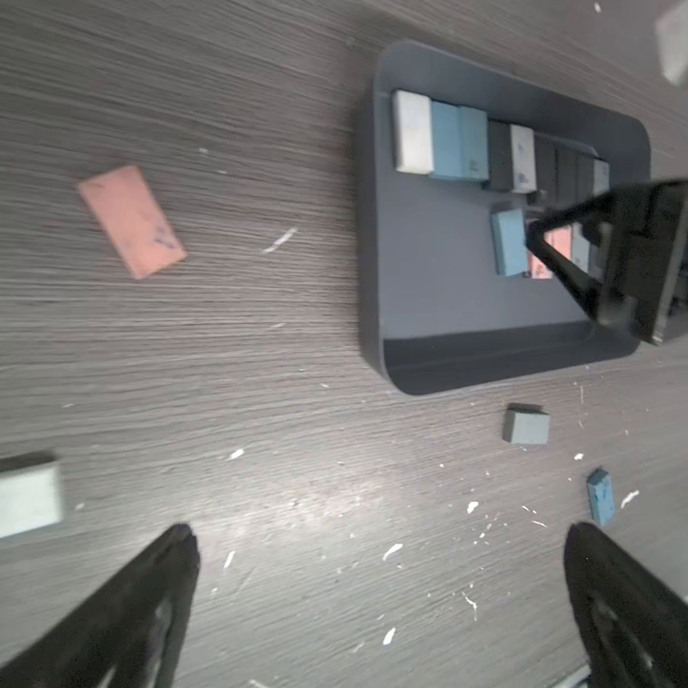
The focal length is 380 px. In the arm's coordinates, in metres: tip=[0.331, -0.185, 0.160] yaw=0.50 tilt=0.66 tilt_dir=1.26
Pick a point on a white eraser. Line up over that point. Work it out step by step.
White eraser: pixel (411, 104)
Where the gripper would land: (250, 418)
Offset right in the picture ≈ 0.098 m
Offset up in the picture ≈ 0.181 m
Picture right, in the arm's axes = (cos(yaw), sin(yaw)) = (cos(0.50), sin(0.50)) = (0.878, 0.479)
Picture up, in the arm's axes = (-sin(yaw), cos(yaw)) = (-0.479, 0.878)
Move = offset right × picture right + offset up × picture up = 0.098 × (0.878, 0.479) + 0.181 × (-0.479, 0.878) = (-0.001, 0.206) m
New position = tip + move = (0.331, -0.185) + (-0.001, 0.206) = (0.330, 0.021) m
Length of the move = √((-0.001)² + 0.206²) = 0.206 m
Lined up to begin with (within 0.02 m)? 0.206 ≥ 0.02, so no
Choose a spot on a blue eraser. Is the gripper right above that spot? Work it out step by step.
Blue eraser: pixel (599, 483)
Where the gripper would land: (250, 418)
Offset right in the picture ≈ 0.331 m
Offset up in the picture ≈ -0.099 m
Picture right, in the arm's axes = (cos(yaw), sin(yaw)) = (cos(0.50), sin(0.50)) = (0.878, 0.479)
Picture up, in the arm's axes = (-sin(yaw), cos(yaw)) = (-0.479, 0.878)
Move = offset right × picture right + offset up × picture up = 0.331 × (0.878, 0.479) + (-0.099) × (-0.479, 0.878) = (0.338, 0.072) m
New position = tip + move = (0.331, -0.185) + (0.338, 0.072) = (0.669, -0.113) m
Length of the move = √(0.338² + 0.072²) = 0.346 m
Lined up (within 0.02 m)? 0.346 ≥ 0.02, so no
